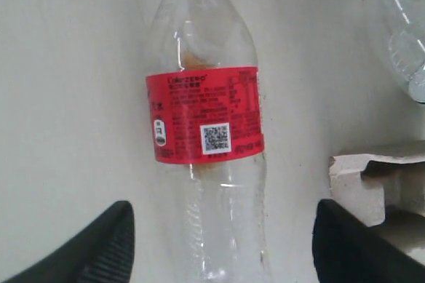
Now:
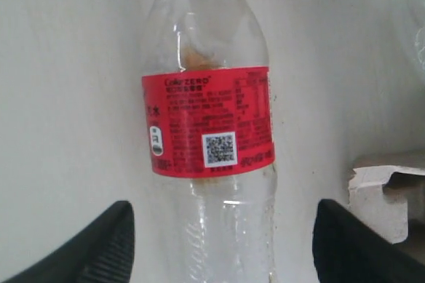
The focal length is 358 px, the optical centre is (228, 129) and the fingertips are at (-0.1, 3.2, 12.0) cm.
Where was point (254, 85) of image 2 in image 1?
[245, 82]
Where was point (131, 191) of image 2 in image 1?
[135, 183]
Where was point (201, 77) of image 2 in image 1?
[199, 75]
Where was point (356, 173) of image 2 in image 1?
[336, 160]
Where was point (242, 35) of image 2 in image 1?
[234, 40]
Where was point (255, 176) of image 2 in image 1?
[247, 162]
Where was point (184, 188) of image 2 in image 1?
[185, 174]
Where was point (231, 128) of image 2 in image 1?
[226, 120]
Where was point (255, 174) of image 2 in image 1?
[246, 161]
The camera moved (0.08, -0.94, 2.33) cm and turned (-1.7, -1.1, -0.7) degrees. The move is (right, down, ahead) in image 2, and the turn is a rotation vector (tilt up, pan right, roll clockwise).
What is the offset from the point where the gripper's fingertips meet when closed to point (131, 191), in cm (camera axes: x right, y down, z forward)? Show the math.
Match in image 1: (135, 183)
Lens distortion: small
Without the rotation = (135, 183) rotated by (1.7, 1.1, 0.7) degrees = (142, 171)
Parallax in y = 171 - 191 = -20 px
Pixels from centre = 171 - 129 = 42 px
Depth = (focal length · move down - pixels from centre · move ahead) / parallax = (358 · (-0.94) - 42 · 2.33) / (-20) = (-336.52 - 97.86) / (-20) = -434.38 / (-20) = 21.7 cm
Right of the camera = (x - centre x) · depth / focal length = (131 - 228) · 21.7 / 358 = -5.9 cm
Down from the camera = (y - centre y) · depth / focal length = (191 - 129) · 21.7 / 358 = 3.8 cm
From the fingertips = (right, down, depth) - fingertips = (-5.9, 3.8, 21.7) - (-0.1, 3.2, 12.0) = (-5.8, 0.6, 9.7) cm
Between the fingers? no
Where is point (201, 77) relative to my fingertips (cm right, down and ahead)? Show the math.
Match in image 1: (199, 75)
Lens distortion: small
Without the rotation = (199, 75) rotated by (1.7, 1.1, 0.7) degrees = (207, 64)
Parallax in y = 64 - 77 = -13 px
Pixels from centre = 64 - 129 = -65 px
Depth = (focal length · move down - pixels from centre · move ahead) / parallax = (358 · (-0.94) - (-65) · 2.33) / (-13) = (-336.52 - (-151.45)) / (-13) = -185.07 / (-13) = 14.2 cm
Right of the camera = (x - centre x) · depth / focal length = (201 - 228) · 14.2 / 358 = -1.1 cm
Down from the camera = (y - centre y) · depth / focal length = (77 - 129) · 14.2 / 358 = -2.1 cm
From the fingertips = (right, down, depth) - fingertips = (-1.1, -2.1, 14.2) - (-0.1, 3.2, 12.0) = (-1.0, -5.3, 2.2) cm
Between the fingers? no
